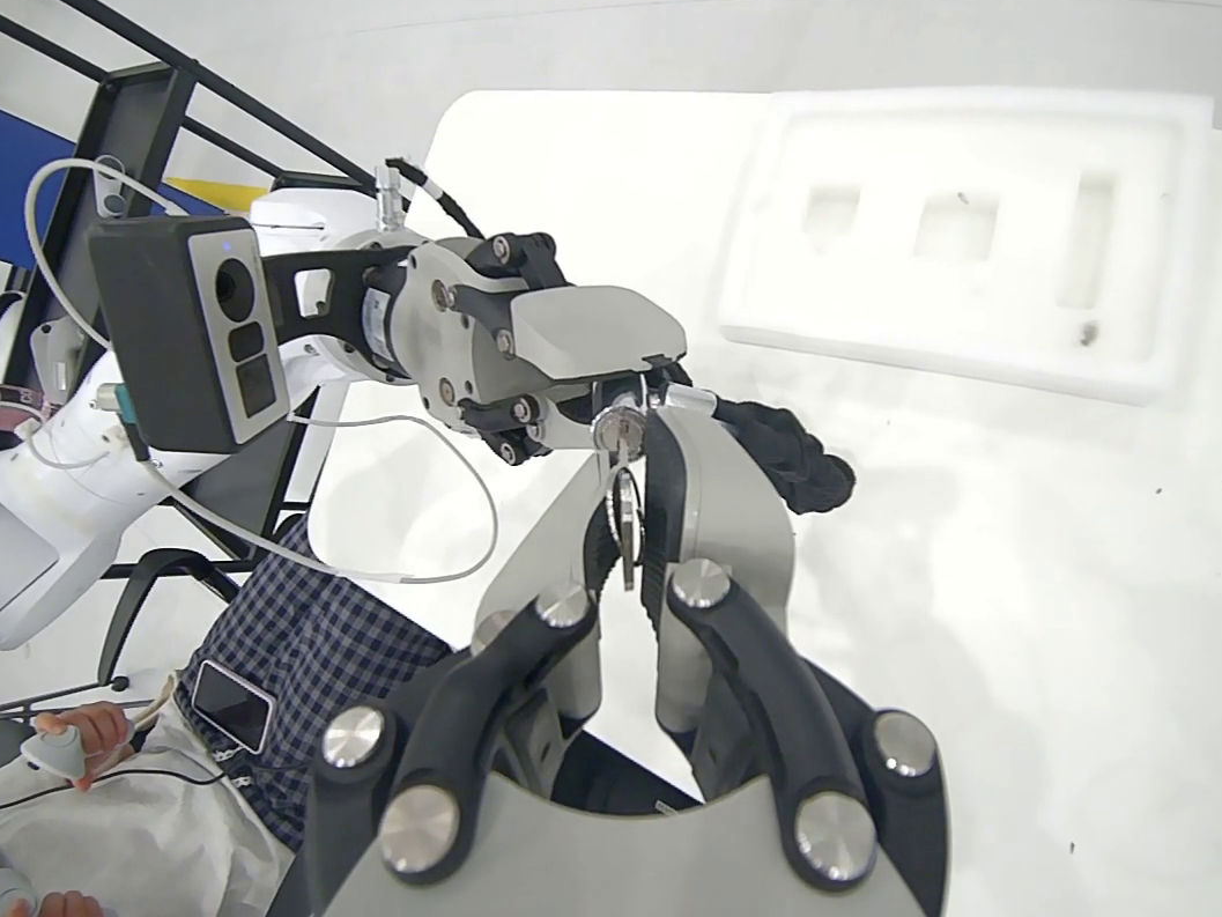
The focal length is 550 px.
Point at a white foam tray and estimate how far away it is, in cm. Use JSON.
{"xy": [968, 355], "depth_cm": 37.7}
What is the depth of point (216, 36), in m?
2.209
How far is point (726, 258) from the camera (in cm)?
49.7
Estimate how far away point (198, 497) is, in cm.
113.3
